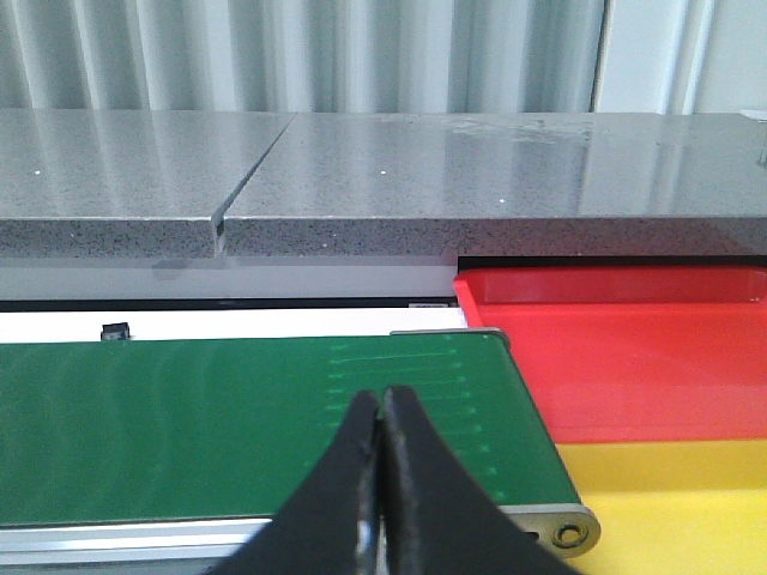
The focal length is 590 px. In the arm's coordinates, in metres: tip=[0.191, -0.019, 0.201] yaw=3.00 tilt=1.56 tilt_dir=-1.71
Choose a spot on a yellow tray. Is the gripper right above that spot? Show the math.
Yellow tray: pixel (680, 506)
Where the gripper would land: below the picture
Offset right in the picture: about 0.166 m
Offset up in the picture: about 0.175 m
Picture right, in the arm's axes = (cos(yaw), sin(yaw)) = (cos(3.00), sin(3.00)) = (-0.990, 0.141)
Picture up, in the arm's axes = (-sin(yaw), cos(yaw)) = (-0.141, -0.990)
Move = offset right * picture right + offset up * picture up = 0.166 * (-0.990, 0.141) + 0.175 * (-0.141, -0.990) = (-0.189, -0.150) m
New position = tip + move = (0.191, -0.019) + (-0.189, -0.150) = (0.002, -0.169) m
Distance to move = sqrt((-0.189)^2 + (-0.150)^2) = 0.241 m
Lined up (within 0.02 m)? 0.241 >= 0.02, so no
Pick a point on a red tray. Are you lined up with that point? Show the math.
Red tray: pixel (629, 353)
Where the gripper would land: below the picture
Offset right in the picture: about 0.199 m
Offset up in the picture: about 0.339 m
Picture right, in the arm's axes = (cos(yaw), sin(yaw)) = (cos(3.00), sin(3.00)) = (-0.990, 0.141)
Picture up, in the arm's axes = (-sin(yaw), cos(yaw)) = (-0.141, -0.990)
Move = offset right * picture right + offset up * picture up = 0.199 * (-0.990, 0.141) + 0.339 * (-0.141, -0.990) = (-0.245, -0.308) m
New position = tip + move = (0.191, -0.019) + (-0.245, -0.308) = (-0.054, -0.327) m
Distance to move = sqrt((-0.245)^2 + (-0.308)^2) = 0.394 m
Lined up (within 0.02 m)? 0.394 >= 0.02, so no
